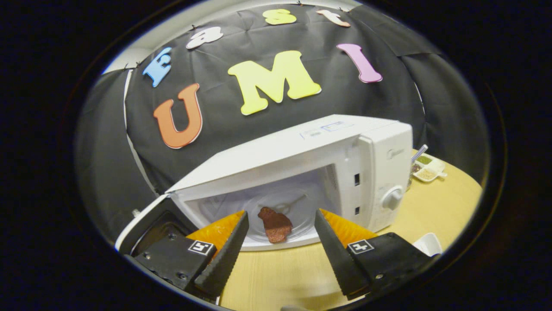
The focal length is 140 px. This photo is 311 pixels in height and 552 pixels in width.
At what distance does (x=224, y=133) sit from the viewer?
52.9cm

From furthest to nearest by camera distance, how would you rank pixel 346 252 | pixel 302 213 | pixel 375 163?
pixel 302 213 → pixel 375 163 → pixel 346 252

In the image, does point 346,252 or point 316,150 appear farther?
point 316,150

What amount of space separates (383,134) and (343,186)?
0.327 ft

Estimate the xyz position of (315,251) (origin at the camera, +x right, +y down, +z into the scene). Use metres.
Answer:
(0.085, 0.235, 0.232)

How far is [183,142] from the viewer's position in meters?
0.520

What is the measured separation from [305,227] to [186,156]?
23.14 inches

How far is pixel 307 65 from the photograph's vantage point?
1.526ft

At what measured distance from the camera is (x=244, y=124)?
548 mm

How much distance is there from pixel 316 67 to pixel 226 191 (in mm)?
642

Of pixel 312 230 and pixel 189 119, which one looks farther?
pixel 189 119

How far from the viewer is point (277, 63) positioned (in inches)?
18.62

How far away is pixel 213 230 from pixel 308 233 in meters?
0.248

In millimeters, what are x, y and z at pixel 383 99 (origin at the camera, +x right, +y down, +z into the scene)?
(525, -333, 462)

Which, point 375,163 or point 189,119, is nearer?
point 375,163

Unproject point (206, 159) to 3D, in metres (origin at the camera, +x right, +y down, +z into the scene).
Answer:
(-0.307, 0.004, 0.538)

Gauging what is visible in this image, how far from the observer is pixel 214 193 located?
17.4 cm

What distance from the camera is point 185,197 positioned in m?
0.180

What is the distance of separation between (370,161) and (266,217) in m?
0.286

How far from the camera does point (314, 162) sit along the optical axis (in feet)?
0.517

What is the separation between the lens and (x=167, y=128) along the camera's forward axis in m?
0.495

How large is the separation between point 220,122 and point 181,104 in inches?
9.46

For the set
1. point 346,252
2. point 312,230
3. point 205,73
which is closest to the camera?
point 346,252
